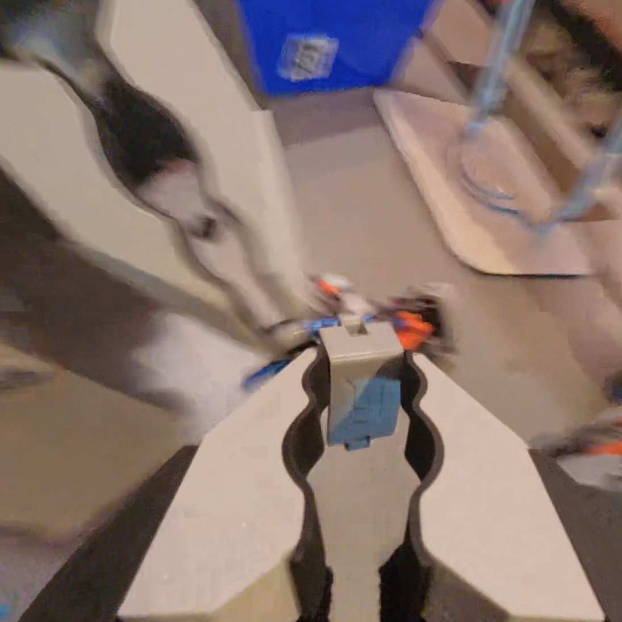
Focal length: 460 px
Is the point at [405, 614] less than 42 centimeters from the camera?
yes
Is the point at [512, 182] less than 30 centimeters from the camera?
no
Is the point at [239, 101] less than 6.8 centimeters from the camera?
no
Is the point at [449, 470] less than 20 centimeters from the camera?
yes
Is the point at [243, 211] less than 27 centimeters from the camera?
yes
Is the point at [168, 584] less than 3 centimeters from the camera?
no
